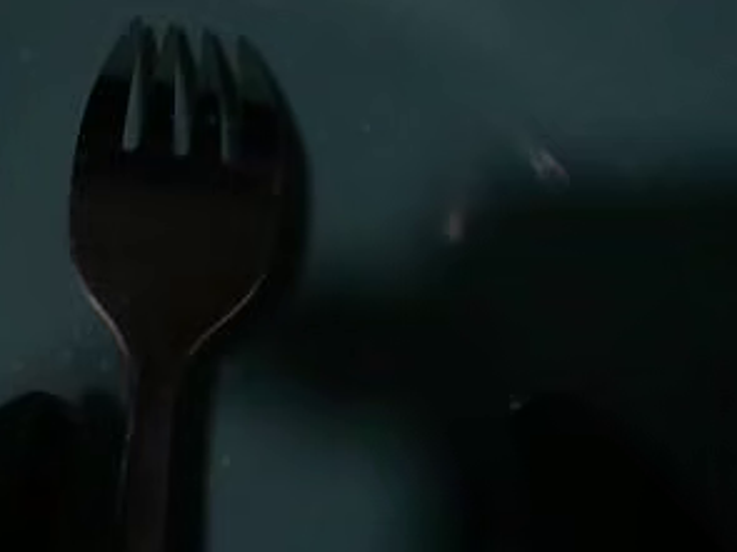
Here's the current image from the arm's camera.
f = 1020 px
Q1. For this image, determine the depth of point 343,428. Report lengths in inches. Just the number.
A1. 4.6

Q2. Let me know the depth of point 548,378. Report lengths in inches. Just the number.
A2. 4.8

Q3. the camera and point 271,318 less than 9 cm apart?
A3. No

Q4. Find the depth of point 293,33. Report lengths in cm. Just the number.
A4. 14.3

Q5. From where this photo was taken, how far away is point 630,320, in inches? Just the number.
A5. 4.9

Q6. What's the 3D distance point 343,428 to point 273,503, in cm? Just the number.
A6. 1.4

